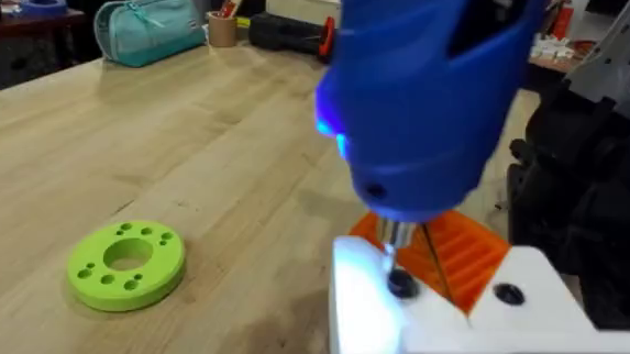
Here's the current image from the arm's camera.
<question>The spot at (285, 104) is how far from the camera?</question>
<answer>0.660 metres, roughly.</answer>
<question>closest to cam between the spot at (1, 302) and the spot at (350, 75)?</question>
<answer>The spot at (350, 75) sits closer.</answer>
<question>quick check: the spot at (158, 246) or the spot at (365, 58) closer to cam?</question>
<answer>That's the spot at (365, 58).</answer>
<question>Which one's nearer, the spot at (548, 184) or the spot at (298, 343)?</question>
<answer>That's the spot at (298, 343).</answer>
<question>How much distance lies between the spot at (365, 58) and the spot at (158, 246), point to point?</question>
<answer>About 0.304 metres apart.</answer>
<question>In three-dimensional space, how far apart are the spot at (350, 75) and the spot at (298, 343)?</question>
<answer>0.263 metres</answer>
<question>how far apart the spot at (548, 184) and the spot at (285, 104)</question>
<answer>Best guess: 0.397 metres.</answer>
